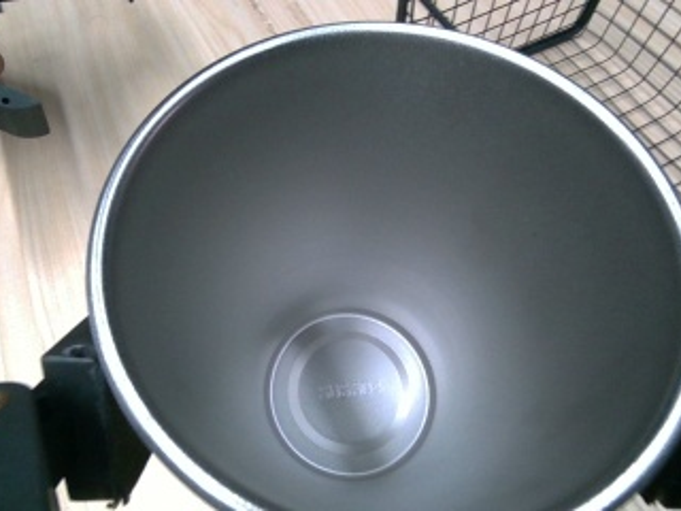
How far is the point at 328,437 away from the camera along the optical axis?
0.380ft

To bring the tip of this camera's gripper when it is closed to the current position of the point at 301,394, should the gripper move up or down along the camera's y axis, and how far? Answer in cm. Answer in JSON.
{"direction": "down", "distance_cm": 3.1}

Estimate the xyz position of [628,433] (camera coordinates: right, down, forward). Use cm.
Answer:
(3.8, 2.4, 6.3)

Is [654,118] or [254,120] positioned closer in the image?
[254,120]

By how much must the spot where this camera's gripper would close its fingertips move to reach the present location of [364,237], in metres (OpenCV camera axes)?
(0.001, -0.011, 0.003)

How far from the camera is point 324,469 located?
110mm

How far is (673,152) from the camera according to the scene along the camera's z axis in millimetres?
268

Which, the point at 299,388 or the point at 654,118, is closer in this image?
the point at 299,388

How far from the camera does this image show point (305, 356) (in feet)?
0.424

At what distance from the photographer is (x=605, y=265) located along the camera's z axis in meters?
0.079

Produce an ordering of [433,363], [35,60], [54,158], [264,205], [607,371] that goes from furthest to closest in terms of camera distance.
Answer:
[35,60], [54,158], [433,363], [264,205], [607,371]

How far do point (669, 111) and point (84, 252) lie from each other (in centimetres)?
34.3

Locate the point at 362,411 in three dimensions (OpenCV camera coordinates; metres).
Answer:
(0.006, 0.040, 0.120)

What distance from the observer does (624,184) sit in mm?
76

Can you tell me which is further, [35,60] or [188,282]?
[35,60]

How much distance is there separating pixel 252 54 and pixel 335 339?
0.264 ft

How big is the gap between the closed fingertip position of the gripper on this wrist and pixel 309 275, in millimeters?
15

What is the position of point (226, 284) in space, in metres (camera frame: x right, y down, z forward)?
(-0.024, 0.006, 0.097)

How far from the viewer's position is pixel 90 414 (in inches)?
2.63

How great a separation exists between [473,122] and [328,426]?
8.0cm

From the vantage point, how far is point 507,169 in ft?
0.296

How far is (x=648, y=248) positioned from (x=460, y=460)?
0.051 metres

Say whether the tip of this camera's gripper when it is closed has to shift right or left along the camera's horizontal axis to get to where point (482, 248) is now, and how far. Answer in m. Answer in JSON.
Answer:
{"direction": "right", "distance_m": 0.026}

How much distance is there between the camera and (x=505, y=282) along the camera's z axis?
98 mm

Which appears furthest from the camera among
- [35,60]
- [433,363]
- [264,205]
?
[35,60]

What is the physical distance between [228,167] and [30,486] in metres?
0.059
